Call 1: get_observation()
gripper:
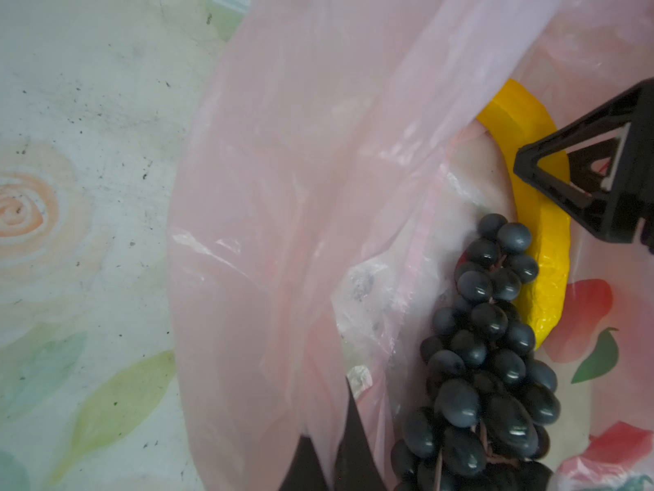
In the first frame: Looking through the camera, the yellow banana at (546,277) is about 17.2 centimetres away.
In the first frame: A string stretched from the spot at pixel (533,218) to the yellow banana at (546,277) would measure 3.6 centimetres.
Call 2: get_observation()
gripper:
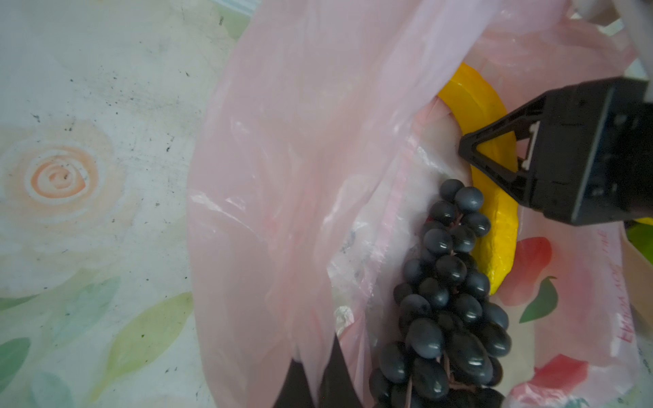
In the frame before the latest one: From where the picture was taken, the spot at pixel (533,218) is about 17.8 centimetres away.
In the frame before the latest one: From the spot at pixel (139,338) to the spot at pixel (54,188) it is 8.5 centimetres.
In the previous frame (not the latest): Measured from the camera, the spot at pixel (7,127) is 14.5 centimetres away.
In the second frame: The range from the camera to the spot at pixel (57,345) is 12.4 centimetres.
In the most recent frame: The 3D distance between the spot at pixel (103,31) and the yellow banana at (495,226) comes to 31.3 centimetres.
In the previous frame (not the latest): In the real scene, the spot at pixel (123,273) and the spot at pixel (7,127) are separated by 9.2 centimetres, point to point.
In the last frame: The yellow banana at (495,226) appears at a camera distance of 17.3 centimetres.
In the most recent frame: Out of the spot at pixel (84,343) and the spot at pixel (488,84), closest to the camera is the spot at pixel (84,343).
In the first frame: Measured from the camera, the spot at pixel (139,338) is 14.3 centimetres away.
